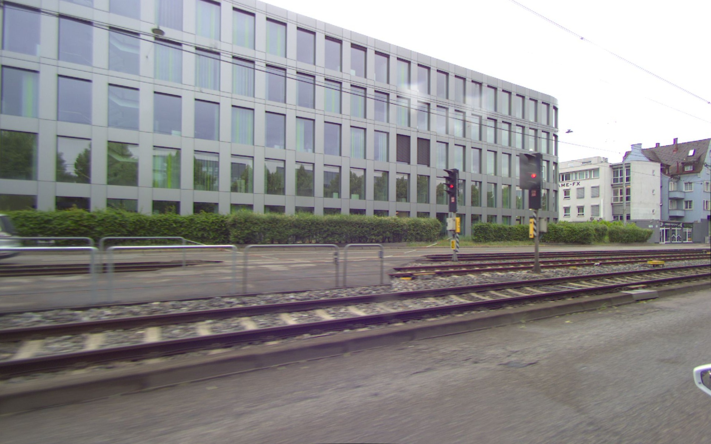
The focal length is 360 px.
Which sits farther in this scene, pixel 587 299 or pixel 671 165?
pixel 671 165

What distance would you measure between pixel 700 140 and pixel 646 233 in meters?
37.1

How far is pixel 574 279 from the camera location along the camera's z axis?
1026 centimetres

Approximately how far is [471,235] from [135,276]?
2884cm

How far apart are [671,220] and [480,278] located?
65050 mm

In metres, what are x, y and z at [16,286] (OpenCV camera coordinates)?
(-6.17, 1.08, 6.58)

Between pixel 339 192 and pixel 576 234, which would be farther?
pixel 576 234

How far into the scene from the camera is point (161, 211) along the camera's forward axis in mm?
20302

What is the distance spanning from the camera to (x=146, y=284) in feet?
23.0

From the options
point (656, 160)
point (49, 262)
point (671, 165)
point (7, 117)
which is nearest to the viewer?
point (49, 262)

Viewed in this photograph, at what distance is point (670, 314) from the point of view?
20.5ft

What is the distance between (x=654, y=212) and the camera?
6121 centimetres

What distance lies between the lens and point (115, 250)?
16.6 metres

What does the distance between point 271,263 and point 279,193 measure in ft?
60.0

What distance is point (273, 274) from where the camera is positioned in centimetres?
868

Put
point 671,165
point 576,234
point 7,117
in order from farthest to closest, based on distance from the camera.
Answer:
point 671,165
point 576,234
point 7,117

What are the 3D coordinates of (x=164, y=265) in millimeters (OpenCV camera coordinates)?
(-5396, 1109, 10175)

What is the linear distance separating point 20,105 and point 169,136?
7696 millimetres

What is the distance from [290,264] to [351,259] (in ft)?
8.71

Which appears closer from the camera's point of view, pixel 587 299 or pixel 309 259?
pixel 587 299

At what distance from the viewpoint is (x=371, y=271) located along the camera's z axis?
31.8ft

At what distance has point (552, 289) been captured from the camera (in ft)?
26.0

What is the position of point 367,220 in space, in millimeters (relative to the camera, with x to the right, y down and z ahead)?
(634, -272, 24593)
